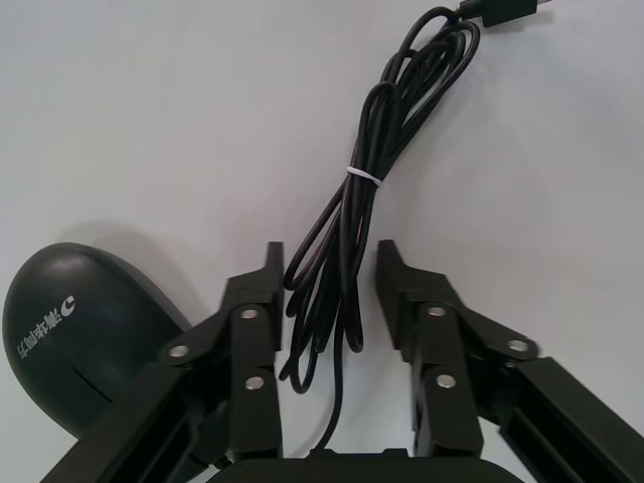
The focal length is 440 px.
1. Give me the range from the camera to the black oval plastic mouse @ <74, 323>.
Close to 17.4 centimetres.
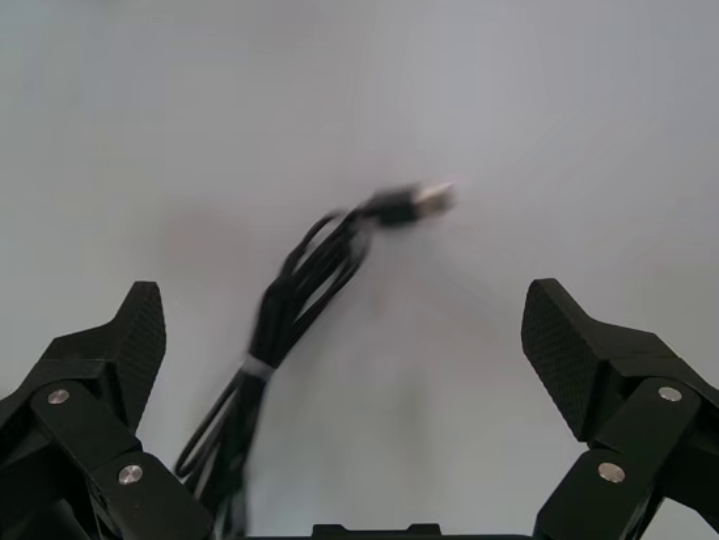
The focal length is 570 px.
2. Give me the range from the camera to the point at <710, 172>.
Close to 25.5 centimetres.
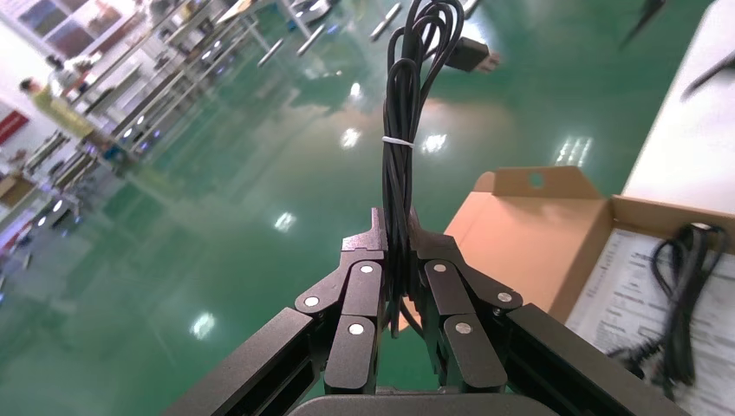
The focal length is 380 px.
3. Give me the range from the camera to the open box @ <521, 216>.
Close to 53.8 centimetres.
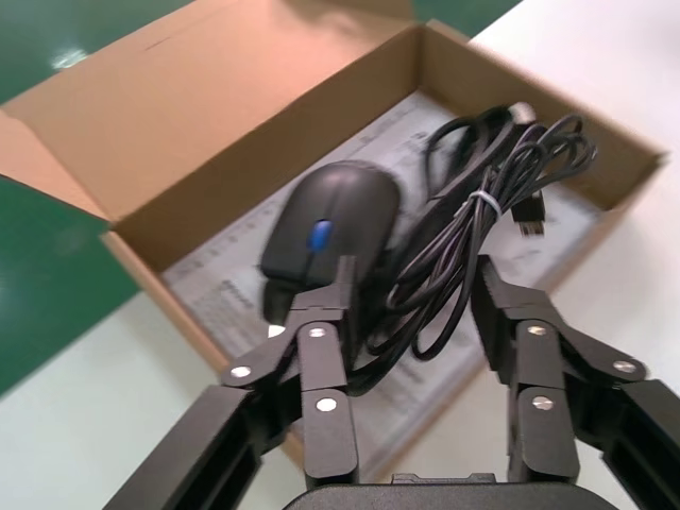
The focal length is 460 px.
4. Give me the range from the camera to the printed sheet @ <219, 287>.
Close to 28.6 centimetres.
